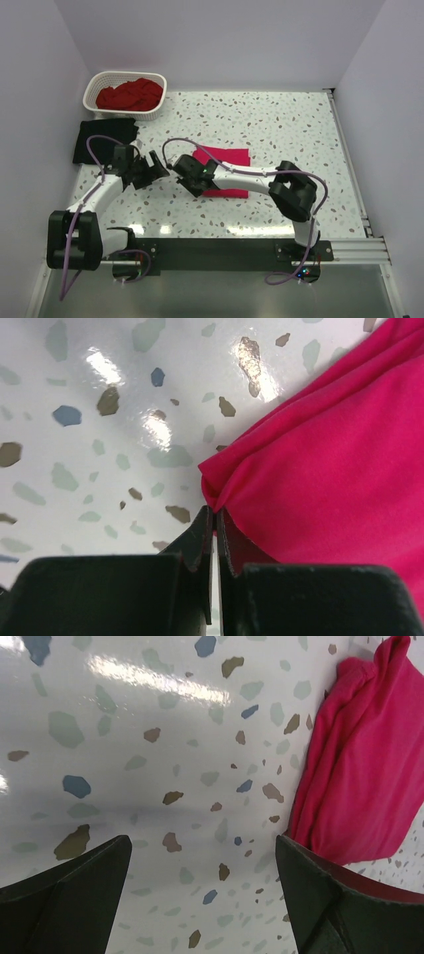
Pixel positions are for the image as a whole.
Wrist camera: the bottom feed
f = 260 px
[request] Which way should the end effector shift to line up with the shirt at x=361, y=768, left or right?
[reply] Right
[request] How far must the jaws travel forward to reach the level of the shirt at x=361, y=768?
[reply] Roughly 9.2 cm
